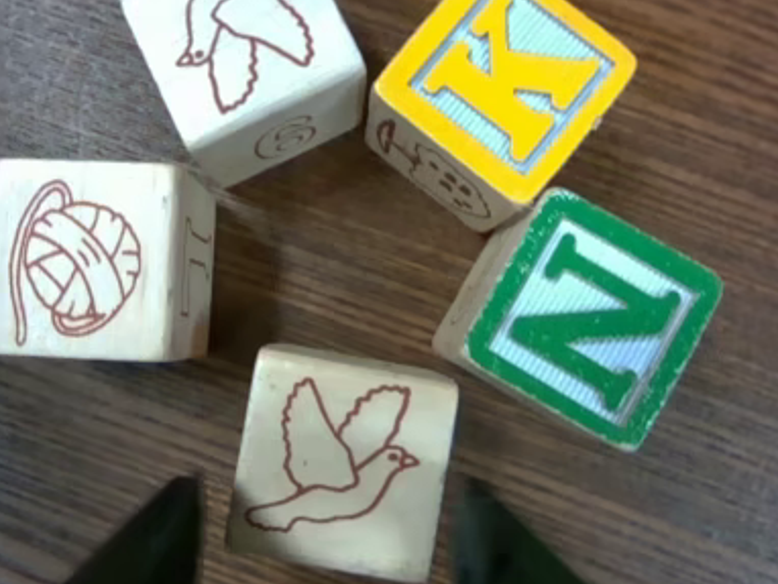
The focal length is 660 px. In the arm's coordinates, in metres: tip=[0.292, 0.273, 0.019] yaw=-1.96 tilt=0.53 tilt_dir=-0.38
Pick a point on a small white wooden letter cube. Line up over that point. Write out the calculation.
Small white wooden letter cube: at (345, 450)
Going straight down, the gripper lands at: (326, 509)
Offset right in the image ≈ 0.002 m
Offset up in the image ≈ 0.008 m
Image right, in the arm's axes = (cos(yaw), sin(yaw)) = (cos(-1.96), sin(-1.96)) = (-0.379, -0.925)
Image up, in the arm's axes = (-sin(yaw), cos(yaw)) = (0.925, -0.379)
Move = offset right × image right + offset up × image up = 0.002 × (-0.379, -0.925) + 0.008 × (0.925, -0.379) = (0.007, -0.005) m
New position = tip + move = (0.292, 0.273) + (0.007, -0.005) = (0.299, 0.268) m
Length of the move = √(0.007² + (-0.005)²) = 0.009 m
Lined up to begin with (within 0.02 m)? 0.009 < 0.02, so yes
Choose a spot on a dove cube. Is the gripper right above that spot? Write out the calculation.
Dove cube: at (233, 13)
Going straight down, the gripper lands at: (326, 509)
Offset right in the image ≈ -0.015 m
Offset up in the image ≈ 0.074 m
Image right, in the arm's axes = (cos(yaw), sin(yaw)) = (cos(-1.96), sin(-1.96)) = (-0.379, -0.925)
Image up, in the arm's axes = (-sin(yaw), cos(yaw)) = (0.925, -0.379)
Move = offset right × image right + offset up × image up = -0.015 × (-0.379, -0.925) + 0.074 × (0.925, -0.379) = (0.074, -0.014) m
New position = tip + move = (0.292, 0.273) + (0.074, -0.014) = (0.366, 0.259) m
Length of the move = √(0.074² + (-0.014)²) = 0.075 m
Lined up (within 0.02 m)? 0.075 ≥ 0.02, so no
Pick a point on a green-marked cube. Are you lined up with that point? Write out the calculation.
Green-marked cube: at (581, 312)
Going straight down, the gripper lands at: (326, 509)
Offset right in the image ≈ 0.037 m
Offset up in the image ≈ 0.028 m
Image right, in the arm's axes = (cos(yaw), sin(yaw)) = (cos(-1.96), sin(-1.96)) = (-0.379, -0.925)
Image up, in the arm's axes = (-sin(yaw), cos(yaw)) = (0.925, -0.379)
Move = offset right × image right + offset up × image up = 0.037 × (-0.379, -0.925) + 0.028 × (0.925, -0.379) = (0.012, -0.045) m
New position = tip + move = (0.292, 0.273) + (0.012, -0.045) = (0.304, 0.228) m
Length of the move = √(0.012² + (-0.045)²) = 0.047 m
Lined up (within 0.02 m)? 0.047 ≥ 0.02, so no
